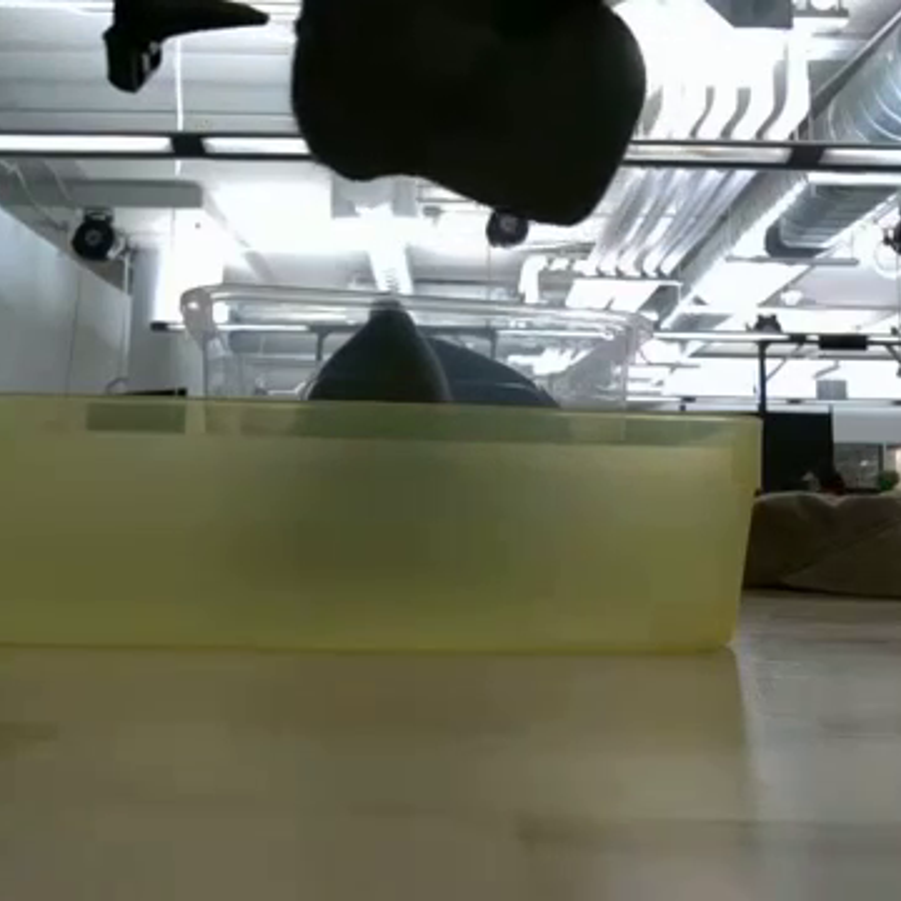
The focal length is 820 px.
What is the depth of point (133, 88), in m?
0.53
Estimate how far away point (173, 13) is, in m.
0.50
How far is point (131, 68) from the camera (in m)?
0.52
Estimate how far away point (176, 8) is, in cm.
50.0
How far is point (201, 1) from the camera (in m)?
0.51
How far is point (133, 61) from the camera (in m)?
0.52
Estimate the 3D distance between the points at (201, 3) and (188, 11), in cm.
1.1
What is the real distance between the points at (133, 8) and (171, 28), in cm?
2.5
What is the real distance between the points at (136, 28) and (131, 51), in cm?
1.4
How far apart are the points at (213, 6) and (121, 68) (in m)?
0.07
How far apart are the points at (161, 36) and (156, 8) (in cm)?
1.6
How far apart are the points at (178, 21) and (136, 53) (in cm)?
3.5
